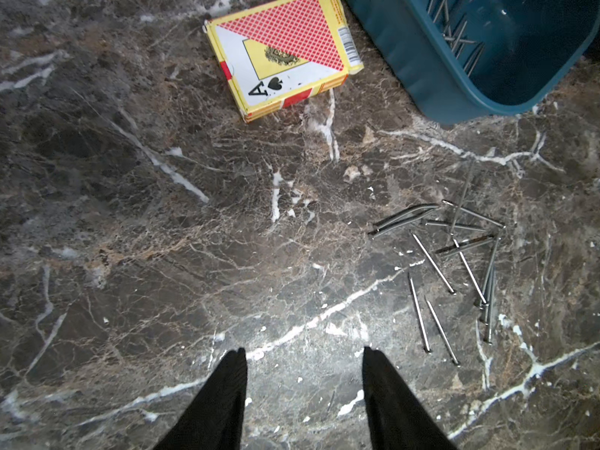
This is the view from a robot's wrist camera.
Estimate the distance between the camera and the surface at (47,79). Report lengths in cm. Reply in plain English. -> Roughly 17.5 cm.
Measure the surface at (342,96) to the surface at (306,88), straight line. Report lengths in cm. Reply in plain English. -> 4.2 cm
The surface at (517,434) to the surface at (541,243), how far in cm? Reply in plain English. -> Roughly 19.5 cm in a straight line.
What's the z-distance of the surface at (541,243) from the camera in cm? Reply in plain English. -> The surface at (541,243) sits about 27.1 cm away.
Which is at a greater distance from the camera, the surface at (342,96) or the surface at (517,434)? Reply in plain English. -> Probably the surface at (517,434).
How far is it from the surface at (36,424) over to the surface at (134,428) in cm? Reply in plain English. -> My estimate is 6.2 cm.
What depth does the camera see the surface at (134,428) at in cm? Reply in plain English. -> The depth is 19.5 cm.
